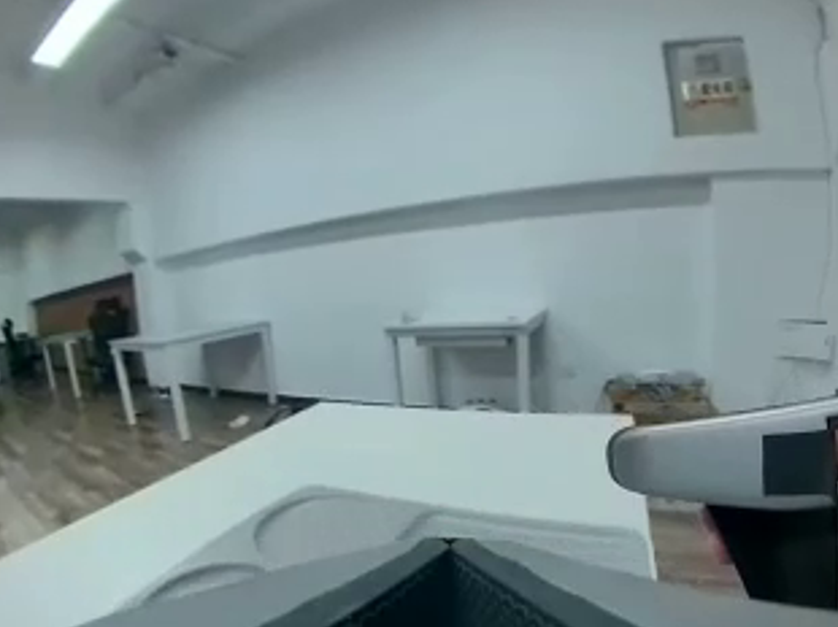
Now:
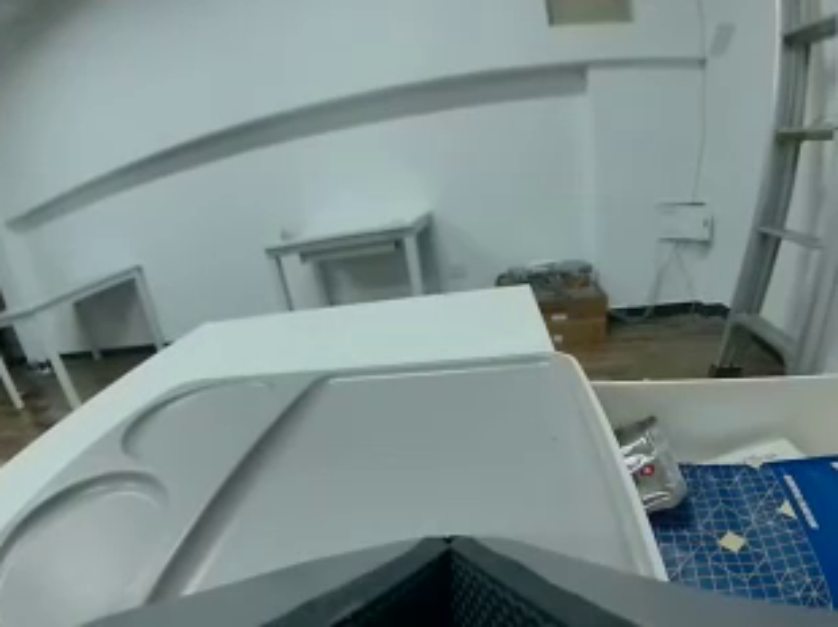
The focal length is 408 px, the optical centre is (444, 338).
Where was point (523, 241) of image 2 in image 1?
[636, 348]
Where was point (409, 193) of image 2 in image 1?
[528, 291]
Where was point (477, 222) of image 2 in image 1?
[592, 325]
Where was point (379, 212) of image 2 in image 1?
[497, 307]
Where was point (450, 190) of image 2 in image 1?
[568, 292]
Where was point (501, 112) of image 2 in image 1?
[623, 219]
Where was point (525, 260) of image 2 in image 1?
[636, 368]
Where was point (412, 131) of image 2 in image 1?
[536, 232]
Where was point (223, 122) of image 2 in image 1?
[362, 207]
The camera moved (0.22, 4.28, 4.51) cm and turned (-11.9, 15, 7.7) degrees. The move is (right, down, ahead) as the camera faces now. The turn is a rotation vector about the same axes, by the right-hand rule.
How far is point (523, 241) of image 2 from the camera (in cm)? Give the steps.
In image 1: (636, 348)
Lens distortion: too large to triangulate
Depth by eye ≈ 234.3 cm
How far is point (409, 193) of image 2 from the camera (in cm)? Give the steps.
In image 1: (528, 291)
Lens distortion: small
Corrected for the turn = (528, 291) rotated by (11.9, -15, -7.7) degrees = (408, 199)
Parallax in y = 199 - 193 = 6 px, too small to triangulate
Depth by eye ≈ 229.1 cm
